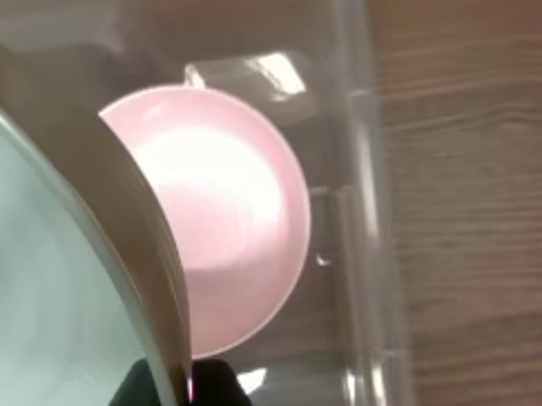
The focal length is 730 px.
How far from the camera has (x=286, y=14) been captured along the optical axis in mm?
323

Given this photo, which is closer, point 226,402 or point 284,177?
point 226,402

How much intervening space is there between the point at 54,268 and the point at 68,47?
20.7cm

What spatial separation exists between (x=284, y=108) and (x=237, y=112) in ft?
0.17

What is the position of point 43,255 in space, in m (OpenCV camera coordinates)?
(-0.041, 0.009, 0.127)

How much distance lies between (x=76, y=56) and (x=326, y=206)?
0.14 m

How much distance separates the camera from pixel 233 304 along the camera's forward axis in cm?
32.1

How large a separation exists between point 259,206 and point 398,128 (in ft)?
0.28

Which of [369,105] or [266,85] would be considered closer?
[369,105]

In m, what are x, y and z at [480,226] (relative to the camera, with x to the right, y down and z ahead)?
(0.097, 0.010, 0.361)

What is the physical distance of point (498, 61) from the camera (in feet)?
1.21

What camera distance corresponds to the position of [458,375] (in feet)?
1.17

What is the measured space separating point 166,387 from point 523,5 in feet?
1.11

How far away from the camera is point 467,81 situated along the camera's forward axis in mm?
368

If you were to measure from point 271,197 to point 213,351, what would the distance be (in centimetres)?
7.3

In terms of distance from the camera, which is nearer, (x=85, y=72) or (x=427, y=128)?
(x=85, y=72)

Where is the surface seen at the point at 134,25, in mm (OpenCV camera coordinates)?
(-59, -77, 303)

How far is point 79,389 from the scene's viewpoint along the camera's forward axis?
135mm

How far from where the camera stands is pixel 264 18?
0.33 m

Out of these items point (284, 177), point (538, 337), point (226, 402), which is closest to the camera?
point (226, 402)

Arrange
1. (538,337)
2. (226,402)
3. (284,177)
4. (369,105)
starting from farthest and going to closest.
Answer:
(538,337), (284,177), (369,105), (226,402)

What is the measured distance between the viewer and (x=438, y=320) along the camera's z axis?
359mm

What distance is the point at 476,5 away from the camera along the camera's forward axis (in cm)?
37.1
